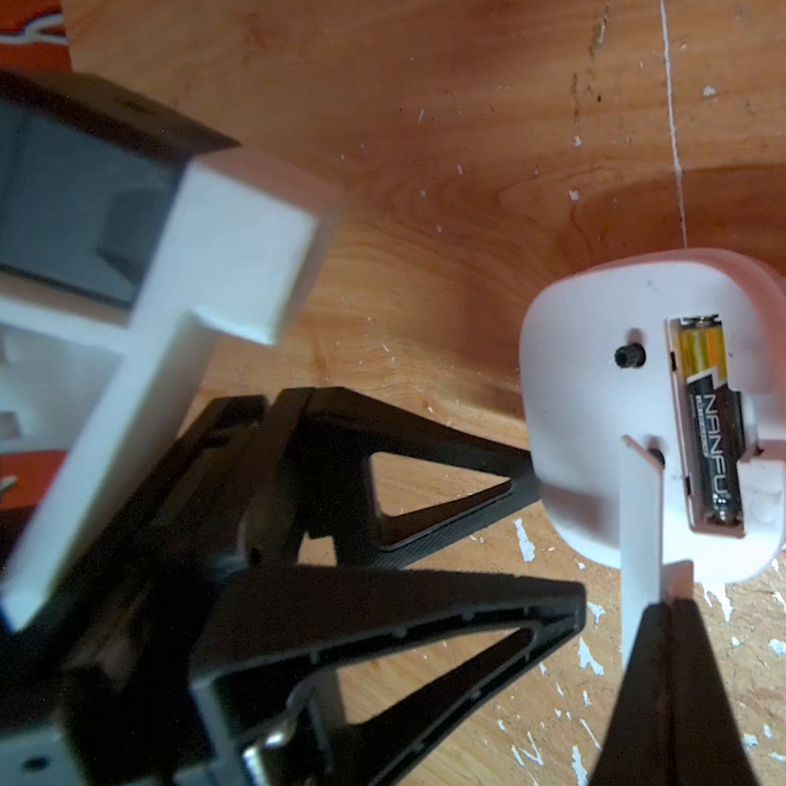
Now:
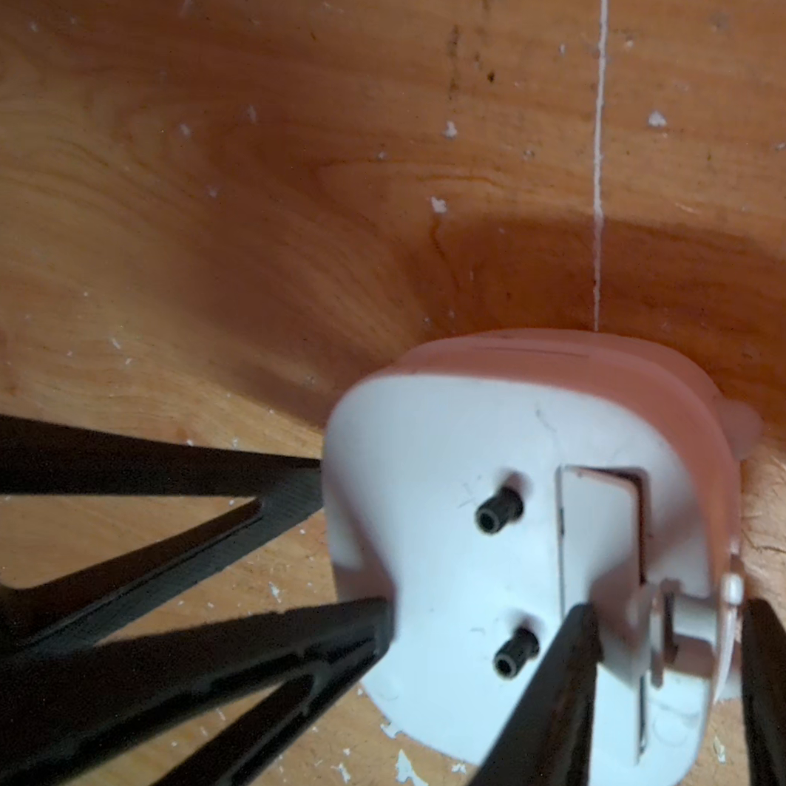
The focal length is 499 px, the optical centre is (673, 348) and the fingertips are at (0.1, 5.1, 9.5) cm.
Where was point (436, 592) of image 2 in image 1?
[595, 433]
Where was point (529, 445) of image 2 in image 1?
[645, 307]
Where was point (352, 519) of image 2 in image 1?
[539, 392]
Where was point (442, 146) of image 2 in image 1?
[573, 154]
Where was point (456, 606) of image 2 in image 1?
[609, 438]
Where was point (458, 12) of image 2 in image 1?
[575, 64]
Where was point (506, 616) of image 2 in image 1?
[637, 435]
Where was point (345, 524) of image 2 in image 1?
[535, 398]
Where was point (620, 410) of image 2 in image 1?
[701, 267]
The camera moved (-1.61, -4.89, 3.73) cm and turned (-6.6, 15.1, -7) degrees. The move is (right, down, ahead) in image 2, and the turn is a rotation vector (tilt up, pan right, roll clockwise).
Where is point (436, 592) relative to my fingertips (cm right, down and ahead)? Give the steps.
Same point in image 1: (595, 433)
Lens distortion: small
Without the rotation = (595, 433) rotated by (6.6, -15.1, 7) degrees = (446, 360)
Parallax in y = 360 − 592 = -232 px
Pixels from centre = 360 − 348 = 12 px
Depth = (focal length × move down − pixels from centre × move ahead) ÷ parallax = (499 × (-4.89) − 12 × 3.73) ÷ (-232) = (-2440.11 − 44.76) ÷ (-232) = -2484.87 ÷ (-232) = 10.7 cm
Right of the camera ≈ -5.1 cm
Down from the camera ≈ 4.9 cm
From the fingertips = (right, down, depth) − fingertips = (-5.1, 4.9, 10.7) − (0.1, 5.1, 9.5) = (-5.2, -0.2, 1.2) cm
If I closed now, would that point be between the fingertips? no
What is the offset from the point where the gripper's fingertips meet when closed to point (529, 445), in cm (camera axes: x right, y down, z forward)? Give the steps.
Same point in image 1: (645, 307)
Lens distortion: small
Without the rotation = (645, 307) rotated by (6.6, -15.1, 7) degrees = (516, 233)
Parallax in y = 233 − 445 = -212 px
Pixels from centre = 233 − 348 = -115 px
Depth = (focal length × move down − pixels from centre × move ahead) ÷ parallax = (499 × (-4.89) − (-115) × 3.73) ÷ (-212) = (-2440.11 − (-428.95)) ÷ (-212) = -2011.16 ÷ (-212) = 9.5 cm
Right of the camera = (x − centre x) × depth ÷ focal length = (529 − 673) × 9.5 ÷ 499 = -2.7 cm
Down from the camera = (y − centre y) × depth ÷ focal length = (445 − 348) × 9.5 ÷ 499 = 1.8 cm
From the fingertips = (right, down, depth) − fingertips = (-2.7, 1.8, 9.5) − (0.1, 5.1, 9.5) = (-2.8, -3.3, 0.0) cm
If I closed now, would that point be between the fingertips? no
